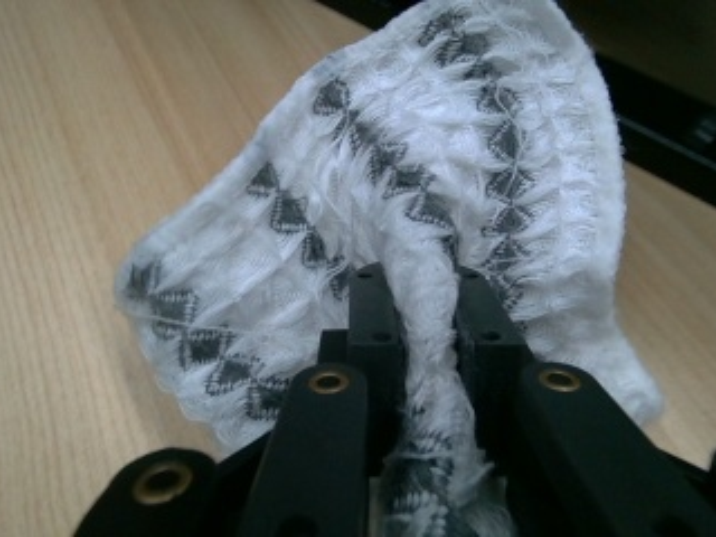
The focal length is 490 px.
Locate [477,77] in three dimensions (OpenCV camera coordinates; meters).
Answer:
(0.030, -0.047, 0.119)

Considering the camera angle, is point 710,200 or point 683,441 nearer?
point 683,441

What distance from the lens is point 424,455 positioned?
76mm

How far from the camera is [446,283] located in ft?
0.29

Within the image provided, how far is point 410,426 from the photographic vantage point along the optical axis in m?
0.08

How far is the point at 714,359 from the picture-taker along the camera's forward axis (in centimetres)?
12.4

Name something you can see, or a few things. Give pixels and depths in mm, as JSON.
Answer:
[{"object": "cloth", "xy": [437, 168], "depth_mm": 99}]

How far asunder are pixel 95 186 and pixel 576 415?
138 mm

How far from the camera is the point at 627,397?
0.298 ft

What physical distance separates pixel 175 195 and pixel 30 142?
1.98 inches

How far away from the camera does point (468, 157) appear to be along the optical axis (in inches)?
4.08

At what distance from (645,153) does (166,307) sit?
0.507 ft

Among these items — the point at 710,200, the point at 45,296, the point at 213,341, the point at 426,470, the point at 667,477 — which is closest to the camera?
the point at 667,477

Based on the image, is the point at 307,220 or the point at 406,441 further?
the point at 307,220

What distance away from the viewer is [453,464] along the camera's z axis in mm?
75

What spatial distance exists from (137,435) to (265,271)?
47mm

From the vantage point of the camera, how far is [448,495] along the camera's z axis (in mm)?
73

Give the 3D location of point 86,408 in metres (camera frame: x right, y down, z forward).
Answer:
(-0.061, 0.031, 0.111)
